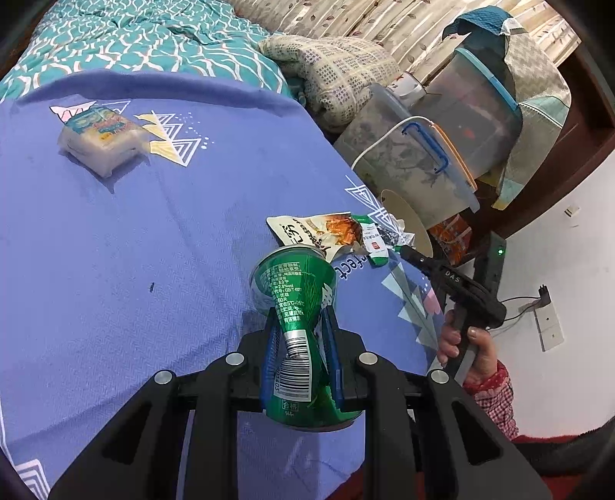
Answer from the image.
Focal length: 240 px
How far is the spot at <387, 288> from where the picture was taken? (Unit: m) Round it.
approximately 0.32 m
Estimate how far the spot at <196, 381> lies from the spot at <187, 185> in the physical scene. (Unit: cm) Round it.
approximately 21 cm
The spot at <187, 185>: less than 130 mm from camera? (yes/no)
no
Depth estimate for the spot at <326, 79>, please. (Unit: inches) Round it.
approximately 21 in
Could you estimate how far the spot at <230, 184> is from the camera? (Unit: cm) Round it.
approximately 25 cm
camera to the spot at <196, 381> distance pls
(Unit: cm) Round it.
approximately 7 cm
